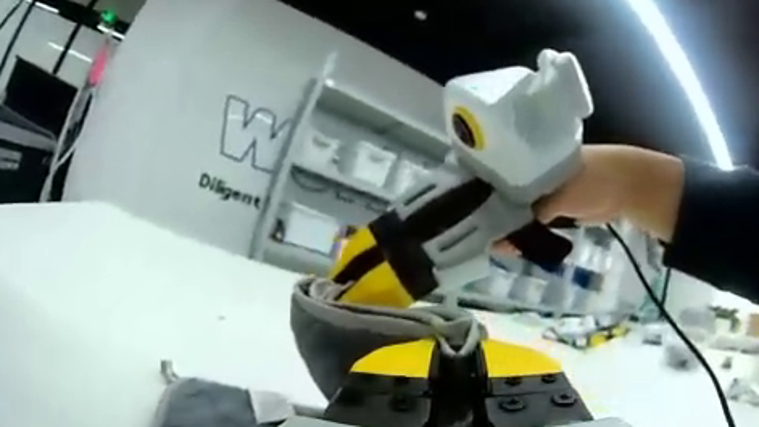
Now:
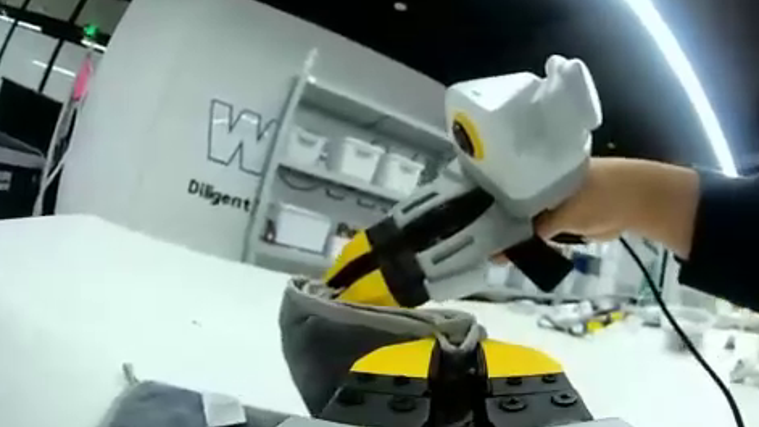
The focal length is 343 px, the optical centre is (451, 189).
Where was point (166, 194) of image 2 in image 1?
[176, 186]
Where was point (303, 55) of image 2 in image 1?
[322, 59]
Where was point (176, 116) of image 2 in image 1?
[190, 110]
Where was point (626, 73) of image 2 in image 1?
[637, 91]
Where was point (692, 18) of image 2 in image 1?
[705, 40]
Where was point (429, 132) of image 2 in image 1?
[440, 140]
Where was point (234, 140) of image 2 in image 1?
[248, 138]
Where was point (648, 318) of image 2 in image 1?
[649, 336]
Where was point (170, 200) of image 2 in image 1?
[179, 192]
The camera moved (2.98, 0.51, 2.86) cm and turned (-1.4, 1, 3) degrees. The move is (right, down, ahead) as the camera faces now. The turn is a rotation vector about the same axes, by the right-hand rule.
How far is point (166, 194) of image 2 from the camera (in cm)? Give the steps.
In image 1: (176, 186)
Lens distortion: too large to triangulate
Depth ≈ 192.2 cm
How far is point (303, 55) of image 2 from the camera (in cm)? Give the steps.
In image 1: (322, 59)
Lens distortion: too large to triangulate
Depth ≈ 265.4 cm
